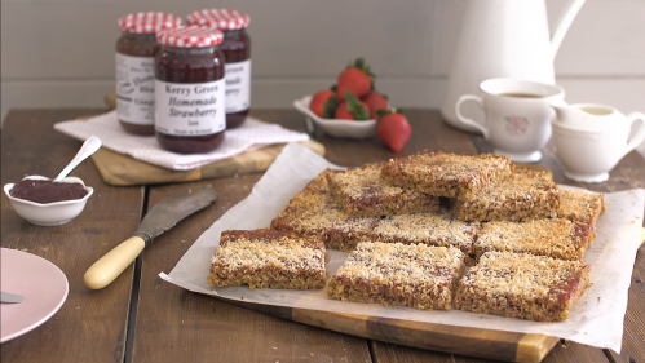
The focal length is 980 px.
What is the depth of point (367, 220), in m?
0.881
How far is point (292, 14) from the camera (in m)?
1.261
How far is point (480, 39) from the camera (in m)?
1.106
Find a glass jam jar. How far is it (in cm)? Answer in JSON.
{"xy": [190, 89], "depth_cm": 99.3}
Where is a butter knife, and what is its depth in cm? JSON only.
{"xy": [148, 233], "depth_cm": 86.8}
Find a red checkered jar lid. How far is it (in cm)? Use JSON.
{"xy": [190, 36], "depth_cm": 97.6}
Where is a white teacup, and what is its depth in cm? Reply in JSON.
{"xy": [515, 115], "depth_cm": 105.3}
